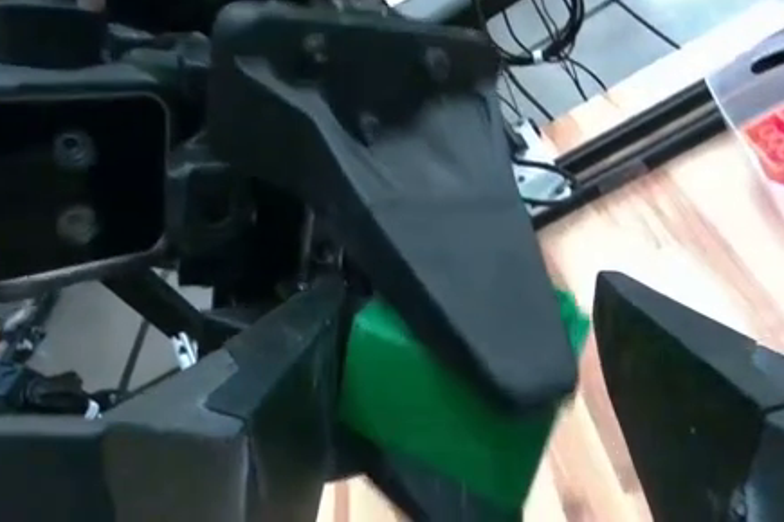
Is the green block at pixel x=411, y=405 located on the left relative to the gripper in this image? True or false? true
